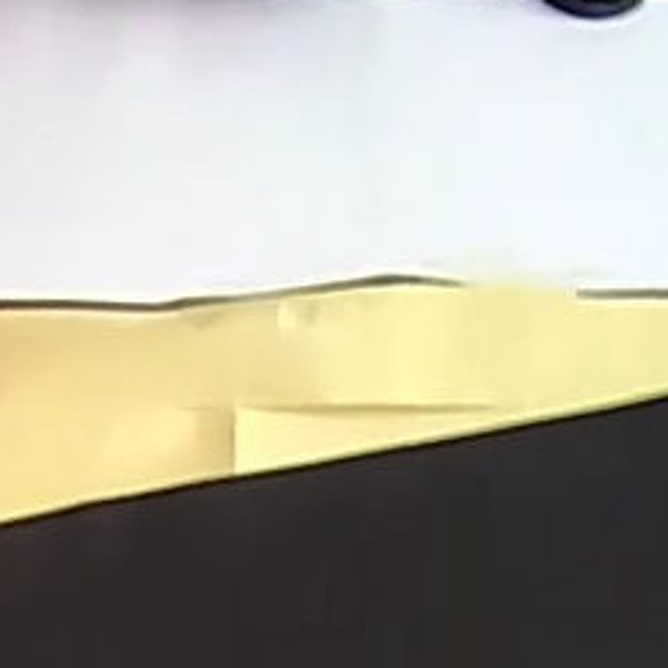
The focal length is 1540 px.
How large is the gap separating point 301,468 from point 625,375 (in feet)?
0.278

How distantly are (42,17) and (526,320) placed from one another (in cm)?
17.7

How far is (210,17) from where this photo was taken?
0.462m

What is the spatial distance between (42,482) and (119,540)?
0.073 ft

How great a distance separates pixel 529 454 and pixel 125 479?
9.6 cm

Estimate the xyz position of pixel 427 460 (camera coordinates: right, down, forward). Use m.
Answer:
(0.023, 0.030, 0.370)

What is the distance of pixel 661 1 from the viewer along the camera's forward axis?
0.465m

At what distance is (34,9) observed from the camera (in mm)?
460

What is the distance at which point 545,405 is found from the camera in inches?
14.91

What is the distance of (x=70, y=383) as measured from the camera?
1.243ft

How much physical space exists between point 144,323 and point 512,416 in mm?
95

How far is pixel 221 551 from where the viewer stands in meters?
0.363

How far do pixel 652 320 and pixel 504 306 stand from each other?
0.125 feet

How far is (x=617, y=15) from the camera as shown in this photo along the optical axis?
46.0cm

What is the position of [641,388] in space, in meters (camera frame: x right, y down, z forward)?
(0.077, 0.014, 0.381)

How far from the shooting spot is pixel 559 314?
1.285 ft

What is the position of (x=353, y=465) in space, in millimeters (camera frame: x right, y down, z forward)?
(5, 31, 367)

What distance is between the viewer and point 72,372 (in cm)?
38.0
